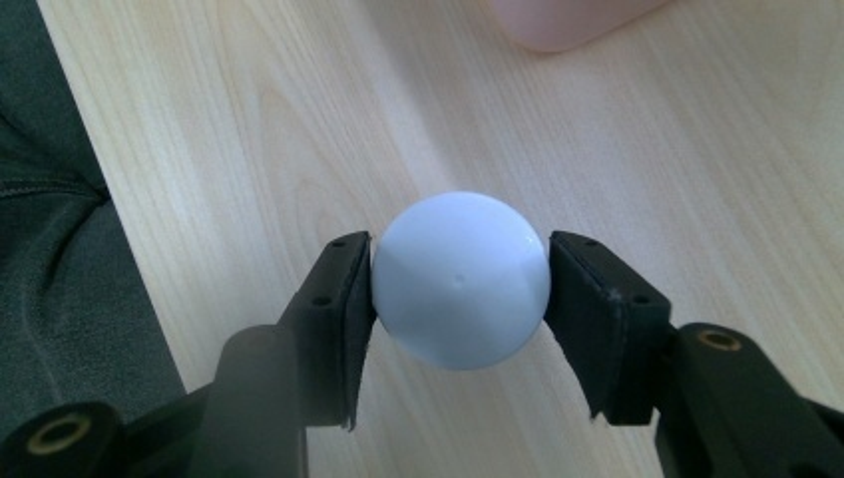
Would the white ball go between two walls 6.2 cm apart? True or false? true
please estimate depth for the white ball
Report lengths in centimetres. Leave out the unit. 8.8
